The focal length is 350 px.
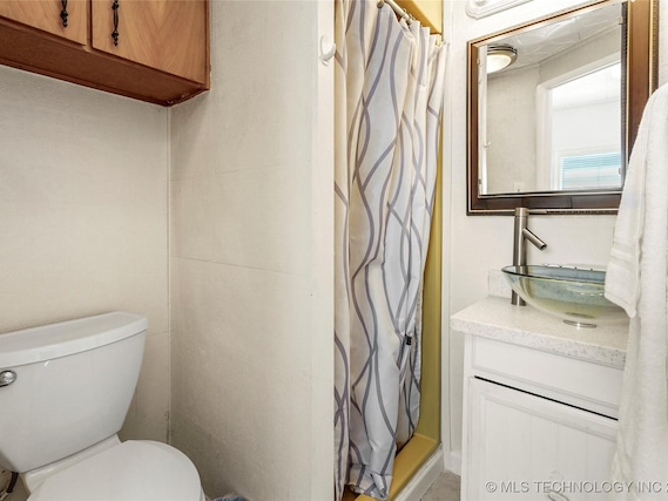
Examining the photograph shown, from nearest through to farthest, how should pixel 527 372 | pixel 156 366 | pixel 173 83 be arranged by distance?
pixel 527 372 → pixel 173 83 → pixel 156 366

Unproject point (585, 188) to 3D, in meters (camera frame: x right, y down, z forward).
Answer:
(0.85, -0.21, 1.22)

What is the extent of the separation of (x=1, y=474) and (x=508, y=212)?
1.93 m

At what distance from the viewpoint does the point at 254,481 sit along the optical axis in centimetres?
112

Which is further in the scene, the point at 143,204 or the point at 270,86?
the point at 143,204

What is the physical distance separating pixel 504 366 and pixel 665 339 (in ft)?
1.22

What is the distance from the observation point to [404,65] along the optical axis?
4.08 feet

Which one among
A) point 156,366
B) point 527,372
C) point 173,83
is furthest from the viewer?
point 156,366

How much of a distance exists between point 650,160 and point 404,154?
0.70 meters

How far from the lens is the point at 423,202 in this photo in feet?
4.51

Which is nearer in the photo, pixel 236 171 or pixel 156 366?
pixel 236 171

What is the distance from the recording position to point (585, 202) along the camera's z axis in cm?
122

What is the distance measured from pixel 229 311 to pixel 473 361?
79 cm

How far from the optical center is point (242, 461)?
1156 mm

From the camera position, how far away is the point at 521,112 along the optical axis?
1.34 meters

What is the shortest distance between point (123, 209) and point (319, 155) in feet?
2.77

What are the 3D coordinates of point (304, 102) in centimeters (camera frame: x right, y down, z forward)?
(-8, -40, 94)

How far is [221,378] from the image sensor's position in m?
1.23

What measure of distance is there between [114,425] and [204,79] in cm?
117

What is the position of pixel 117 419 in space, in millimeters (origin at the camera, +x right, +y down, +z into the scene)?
(-688, 537, 1100)

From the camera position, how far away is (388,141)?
1.22 metres

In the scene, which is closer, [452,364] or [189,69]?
[189,69]

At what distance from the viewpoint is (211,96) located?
4.00ft
